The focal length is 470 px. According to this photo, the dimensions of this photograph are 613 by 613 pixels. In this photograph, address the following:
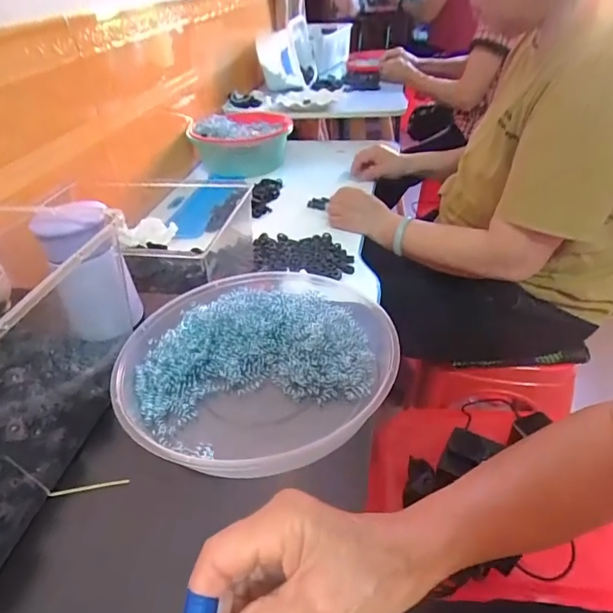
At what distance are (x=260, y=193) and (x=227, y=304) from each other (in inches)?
21.95

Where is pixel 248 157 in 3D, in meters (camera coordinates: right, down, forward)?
(-0.133, -0.342, 1.087)

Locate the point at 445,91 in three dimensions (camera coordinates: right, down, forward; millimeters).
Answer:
(416, -645, 1417)

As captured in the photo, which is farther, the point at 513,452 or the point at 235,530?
the point at 513,452

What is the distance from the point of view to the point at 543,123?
0.629 m

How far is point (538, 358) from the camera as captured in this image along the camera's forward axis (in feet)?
2.693

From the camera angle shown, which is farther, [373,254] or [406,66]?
[406,66]

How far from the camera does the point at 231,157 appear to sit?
1080 millimetres

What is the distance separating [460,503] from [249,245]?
58.8 centimetres

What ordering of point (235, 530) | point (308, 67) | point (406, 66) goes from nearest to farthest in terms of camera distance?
point (235, 530) < point (406, 66) < point (308, 67)

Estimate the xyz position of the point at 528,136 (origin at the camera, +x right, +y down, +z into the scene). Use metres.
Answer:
(0.300, -0.230, 0.640)

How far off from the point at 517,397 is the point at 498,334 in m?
0.189

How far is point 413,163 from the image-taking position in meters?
0.973

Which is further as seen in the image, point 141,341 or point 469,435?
point 469,435

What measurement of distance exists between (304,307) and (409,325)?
1.129ft

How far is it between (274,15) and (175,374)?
6.263 feet

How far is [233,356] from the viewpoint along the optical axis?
1.413ft

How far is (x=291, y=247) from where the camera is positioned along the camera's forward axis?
0.788 m

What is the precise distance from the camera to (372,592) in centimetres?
21.8

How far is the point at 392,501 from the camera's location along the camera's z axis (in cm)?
70.4

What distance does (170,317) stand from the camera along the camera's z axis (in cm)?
46.0

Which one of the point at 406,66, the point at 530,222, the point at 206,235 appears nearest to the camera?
the point at 530,222

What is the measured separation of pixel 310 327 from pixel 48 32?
0.615 m
